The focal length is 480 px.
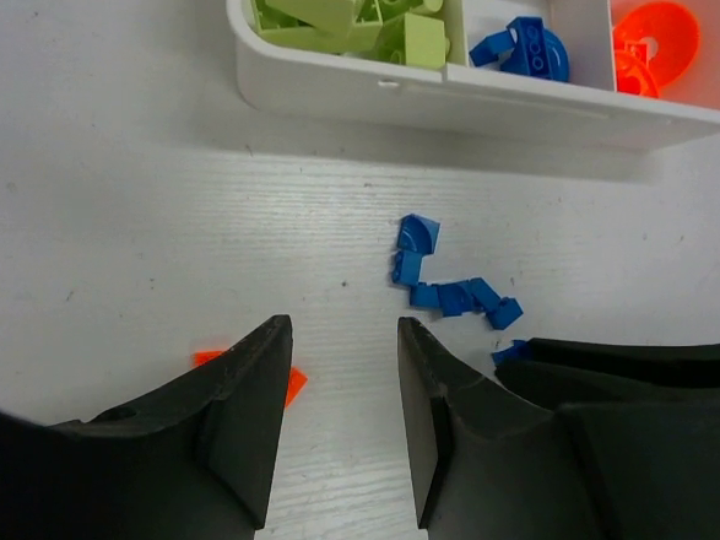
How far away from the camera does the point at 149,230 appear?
194 millimetres

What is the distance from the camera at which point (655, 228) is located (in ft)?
0.957

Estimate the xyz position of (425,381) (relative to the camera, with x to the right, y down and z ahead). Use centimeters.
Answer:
(1.3, 2.2, 9.3)

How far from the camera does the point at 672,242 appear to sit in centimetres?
29.6

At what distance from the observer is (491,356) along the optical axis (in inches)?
9.57

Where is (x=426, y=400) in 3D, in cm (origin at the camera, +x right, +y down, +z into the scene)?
(1.2, 2.4, 8.9)

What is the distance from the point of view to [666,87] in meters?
0.276

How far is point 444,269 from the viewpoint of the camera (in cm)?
23.9

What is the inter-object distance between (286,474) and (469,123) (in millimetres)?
179

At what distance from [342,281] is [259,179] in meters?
0.058

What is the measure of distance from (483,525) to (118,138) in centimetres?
19.4

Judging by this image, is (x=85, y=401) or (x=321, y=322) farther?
(x=321, y=322)

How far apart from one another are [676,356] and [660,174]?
171 mm

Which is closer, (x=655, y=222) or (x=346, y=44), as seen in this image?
(x=346, y=44)

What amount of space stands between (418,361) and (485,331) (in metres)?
0.148

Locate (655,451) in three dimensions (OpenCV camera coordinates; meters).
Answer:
(0.020, 0.012, 0.032)

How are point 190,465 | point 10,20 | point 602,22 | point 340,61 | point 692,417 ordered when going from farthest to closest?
1. point 602,22
2. point 10,20
3. point 340,61
4. point 190,465
5. point 692,417

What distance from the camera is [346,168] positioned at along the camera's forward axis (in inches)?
8.87

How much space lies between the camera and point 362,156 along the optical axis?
0.228 metres

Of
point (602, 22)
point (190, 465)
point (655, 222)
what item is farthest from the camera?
point (655, 222)

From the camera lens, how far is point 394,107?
20.5 cm

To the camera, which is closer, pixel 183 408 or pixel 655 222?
pixel 183 408

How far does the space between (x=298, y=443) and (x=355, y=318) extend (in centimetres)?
6.0
